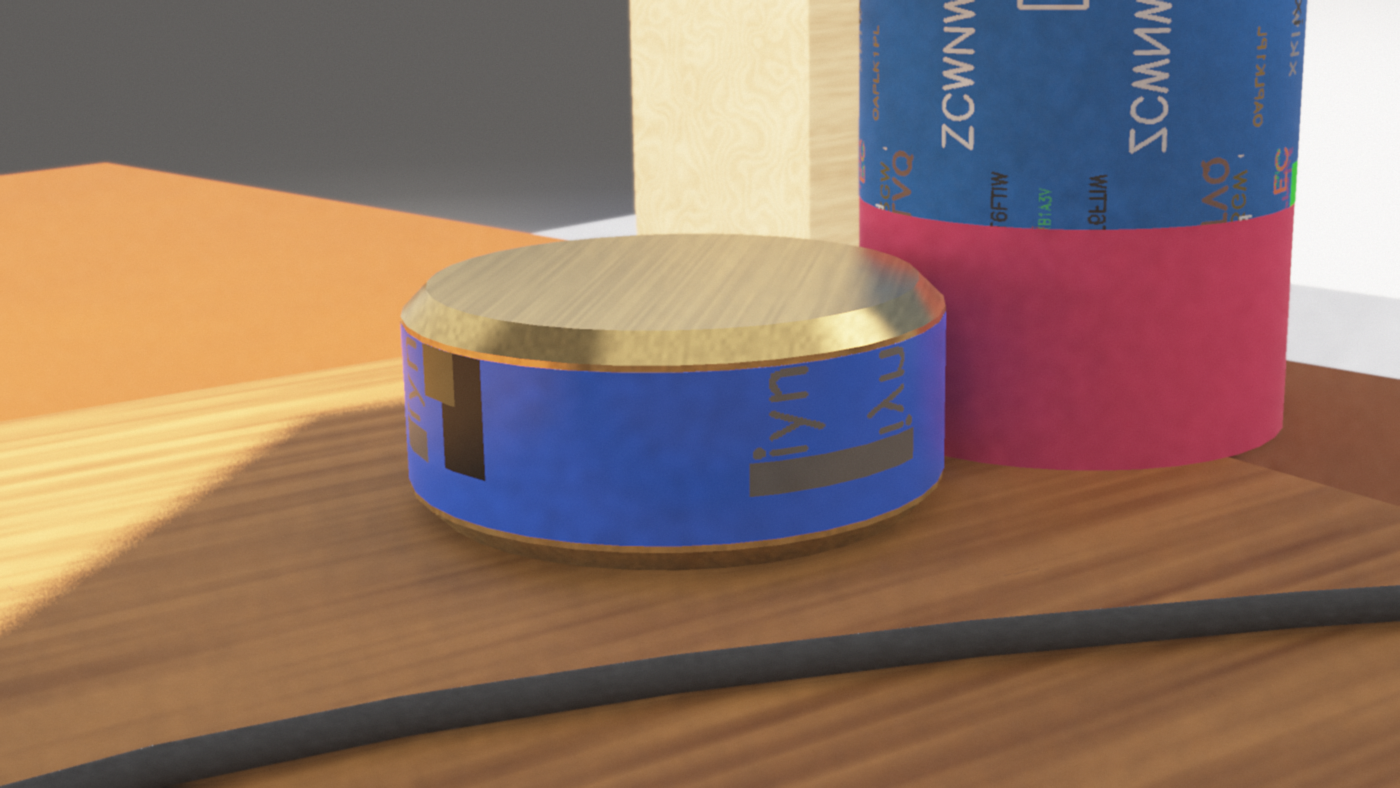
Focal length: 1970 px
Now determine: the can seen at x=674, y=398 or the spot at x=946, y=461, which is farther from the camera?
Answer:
the spot at x=946, y=461
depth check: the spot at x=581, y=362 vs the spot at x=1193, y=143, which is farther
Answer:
the spot at x=1193, y=143
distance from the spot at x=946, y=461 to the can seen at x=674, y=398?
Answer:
0.076 m
